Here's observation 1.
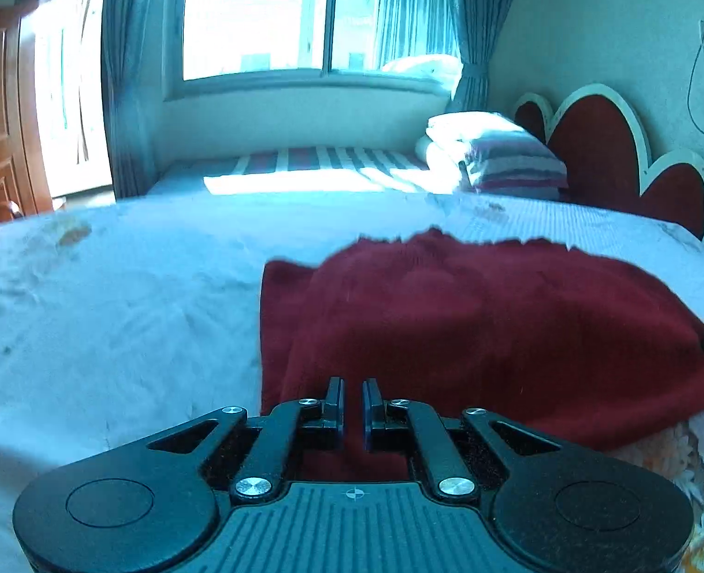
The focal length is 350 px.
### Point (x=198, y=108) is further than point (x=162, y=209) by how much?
Around 111 cm deeper.

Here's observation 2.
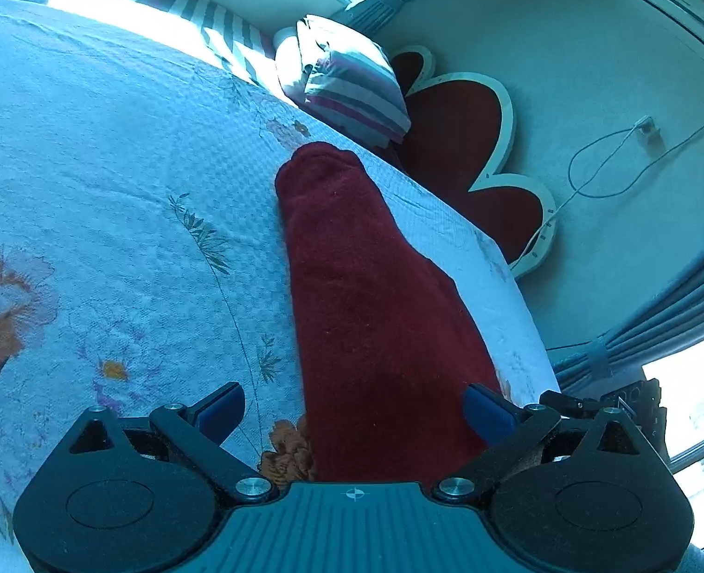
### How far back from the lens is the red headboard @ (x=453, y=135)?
Depth: 135 cm.

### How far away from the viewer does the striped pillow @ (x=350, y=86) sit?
It's about 109 cm away.

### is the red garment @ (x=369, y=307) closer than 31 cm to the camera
Yes

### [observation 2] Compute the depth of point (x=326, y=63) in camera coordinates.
105 cm, roughly.

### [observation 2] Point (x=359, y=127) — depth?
125 cm.

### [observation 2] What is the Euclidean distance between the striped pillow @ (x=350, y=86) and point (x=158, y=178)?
Around 111 cm.

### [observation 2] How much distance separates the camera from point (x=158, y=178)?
It's 19 cm away.

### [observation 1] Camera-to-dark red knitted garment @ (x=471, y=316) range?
The camera is 21 cm from the dark red knitted garment @ (x=471, y=316).

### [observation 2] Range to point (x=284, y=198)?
Roughly 25 cm from the viewpoint.

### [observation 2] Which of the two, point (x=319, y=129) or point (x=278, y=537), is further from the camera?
Looks like point (x=319, y=129).

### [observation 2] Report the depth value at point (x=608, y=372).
Around 80 cm.

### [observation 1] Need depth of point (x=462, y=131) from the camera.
It's roughly 136 cm from the lens.

